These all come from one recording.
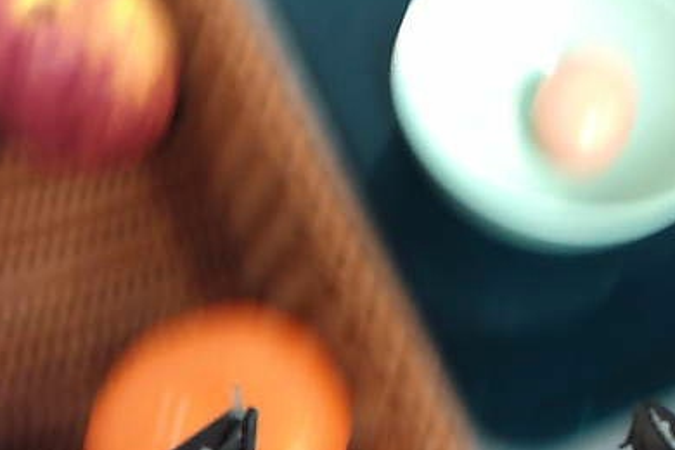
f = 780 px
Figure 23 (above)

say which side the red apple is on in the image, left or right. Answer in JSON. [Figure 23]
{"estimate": "left"}
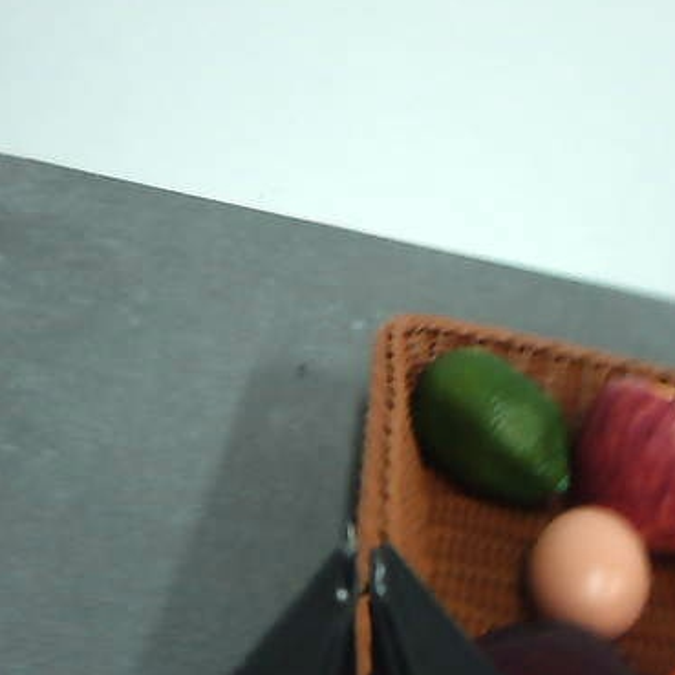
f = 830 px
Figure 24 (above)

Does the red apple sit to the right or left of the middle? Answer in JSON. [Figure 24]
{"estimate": "right"}
